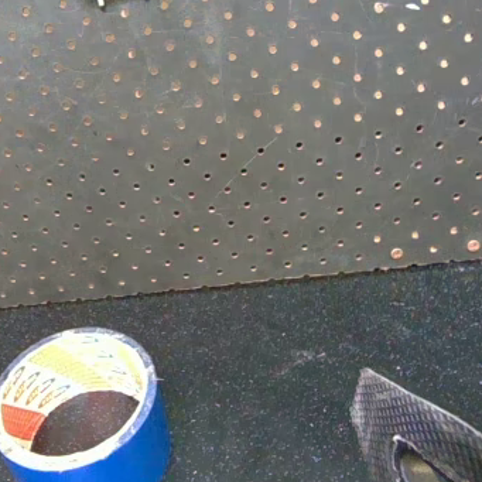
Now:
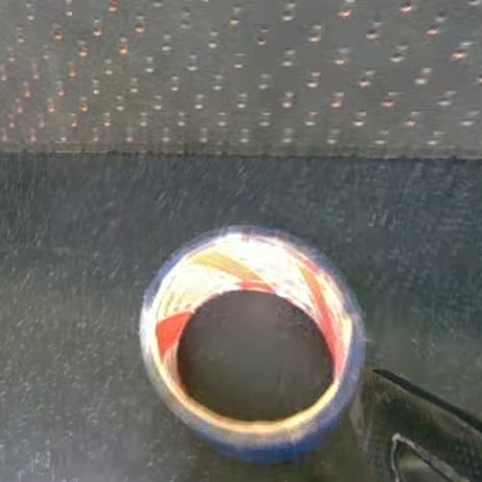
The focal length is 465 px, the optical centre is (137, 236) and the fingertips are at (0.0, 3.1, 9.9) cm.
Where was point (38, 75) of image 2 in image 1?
out of view
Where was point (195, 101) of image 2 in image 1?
[50, 259]
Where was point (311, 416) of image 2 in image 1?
[117, 436]
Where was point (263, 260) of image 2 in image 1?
[92, 352]
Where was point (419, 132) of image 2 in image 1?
[208, 267]
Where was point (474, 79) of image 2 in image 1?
[228, 226]
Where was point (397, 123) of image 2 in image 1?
[192, 262]
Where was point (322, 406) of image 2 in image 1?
[126, 427]
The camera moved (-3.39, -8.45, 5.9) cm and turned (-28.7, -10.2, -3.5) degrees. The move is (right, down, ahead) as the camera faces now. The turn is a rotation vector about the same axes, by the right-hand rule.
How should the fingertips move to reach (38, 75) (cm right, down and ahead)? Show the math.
In image 1: out of view, so can't triangulate
Depth by eye ~ 29.8 cm
Right of the camera = (x - centre x) * depth / focal length = (38 - 137) * 29.8 / 465 = -6.3 cm
Down from the camera = (y - centre y) * depth / focal length = (75 - 236) * 29.8 / 465 = -10.3 cm
From the fingertips = (right, down, depth) - fingertips = (-6.3, -10.3, 29.8) - (0.0, 3.1, 9.9) = (-6.3, -13.4, 19.9) cm
Between the fingers? no
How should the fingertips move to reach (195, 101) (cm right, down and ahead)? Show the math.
In image 1: (50, 259)
Lens distortion: small
Corrected for the turn = (50, 259) rotated by (28.7, 10.2, 3.5) degrees = (137, 8)
Shift in y = 8 - 101 = -93 px
Pixels from centre = 8 - 236 = -228 px
Depth = (focal length * move down - pixels from centre * move ahead) / shift = (465 * (-8.45) - (-228) * 5.9) / (-93) = (-3929.25 - (-1345.2)) / (-93) = -2584.05 / (-93) = 27.8 cm
Right of the camera = (x - centre x) * depth / focal length = (195 - 137) * 27.8 / 465 = 3.5 cm
Down from the camera = (y - centre y) * depth / focal length = (101 - 236) * 27.8 / 465 = -8.1 cm
From the fingertips = (right, down, depth) - fingertips = (3.5, -8.1, 27.8) - (0.0, 3.1, 9.9) = (3.5, -11.2, 17.9) cm
Between the fingers? no
